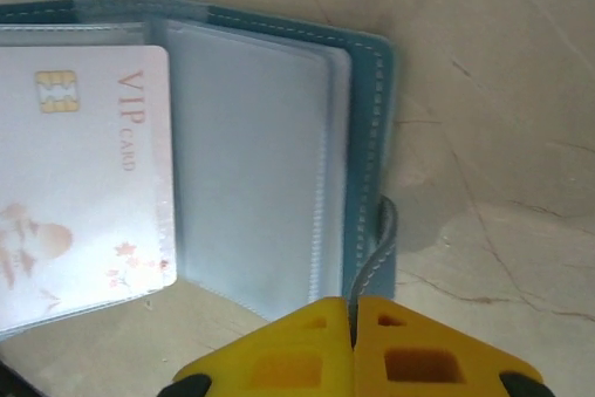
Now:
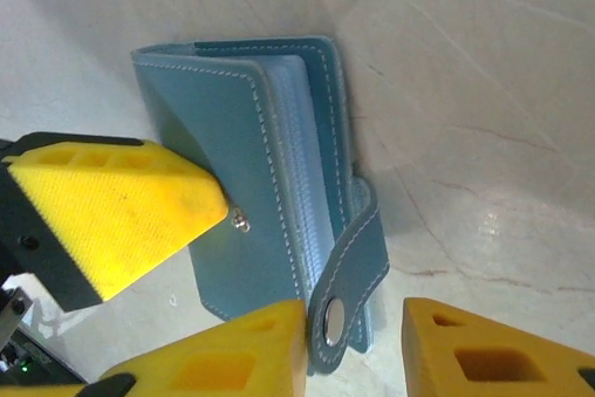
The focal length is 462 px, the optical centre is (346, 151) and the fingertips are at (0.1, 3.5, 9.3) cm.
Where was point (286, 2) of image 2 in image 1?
out of view
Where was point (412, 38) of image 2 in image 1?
[518, 35]
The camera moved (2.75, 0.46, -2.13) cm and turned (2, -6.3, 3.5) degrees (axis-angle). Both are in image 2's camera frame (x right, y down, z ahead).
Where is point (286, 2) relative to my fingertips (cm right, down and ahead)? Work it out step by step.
Same point in image 1: out of view, so can't triangulate
Estimated depth ~ 12.7 cm
Right of the camera = (x - centre x) * depth / focal length = (286 - 346) * 12.7 / 462 = -1.6 cm
Down from the camera = (y - centre y) * depth / focal length = (2 - 151) * 12.7 / 462 = -4.1 cm
From the fingertips = (right, down, depth) - fingertips = (-1.6, -4.1, 12.7) - (0.1, 3.5, 9.3) = (-1.7, -7.6, 3.4) cm
Between the fingers? no
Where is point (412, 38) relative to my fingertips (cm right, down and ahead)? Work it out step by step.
Same point in image 1: (518, 35)
Lens distortion: small
With the camera's turn undone = (518, 35) rotated by (-2, 6.3, -3.5) degrees = (569, 35)
Disparity in x = 569 - 412 = 157 px
Pixels from centre = 569 - 346 = 223 px
Depth = (focal length * move right - pixels from centre * move ahead) / disparity = (462 * 2.75 - 223 * (-2.13)) / 157 = (1270.5 - (-474.99)) / 157 = 1745.49 / 157 = 11.1 cm
Right of the camera = (x - centre x) * depth / focal length = (412 - 346) * 11.1 / 462 = 1.6 cm
Down from the camera = (y - centre y) * depth / focal length = (38 - 151) * 11.1 / 462 = -2.7 cm
From the fingertips = (right, down, depth) - fingertips = (1.6, -2.7, 11.1) - (0.1, 3.5, 9.3) = (1.5, -6.2, 1.8) cm
Between the fingers? no
